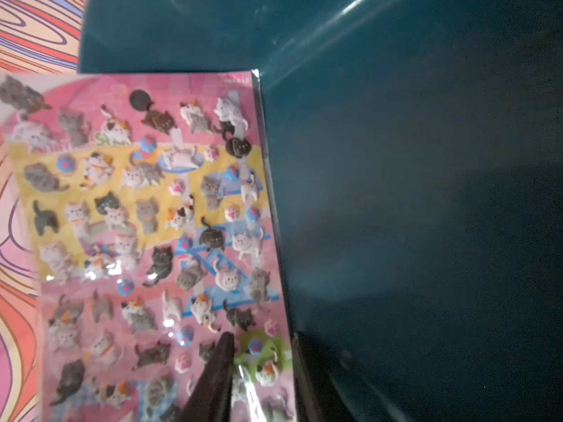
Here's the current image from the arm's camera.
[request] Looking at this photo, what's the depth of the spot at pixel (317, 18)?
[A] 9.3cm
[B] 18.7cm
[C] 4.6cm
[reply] A
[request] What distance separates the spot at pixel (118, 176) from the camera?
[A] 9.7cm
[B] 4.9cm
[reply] A
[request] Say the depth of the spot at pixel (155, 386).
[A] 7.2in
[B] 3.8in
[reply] B
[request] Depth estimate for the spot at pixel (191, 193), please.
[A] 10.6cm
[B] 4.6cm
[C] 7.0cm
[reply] A
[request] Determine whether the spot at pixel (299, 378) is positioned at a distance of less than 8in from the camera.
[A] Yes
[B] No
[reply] A
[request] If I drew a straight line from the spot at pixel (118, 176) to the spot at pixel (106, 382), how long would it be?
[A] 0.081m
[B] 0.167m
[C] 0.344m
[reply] A
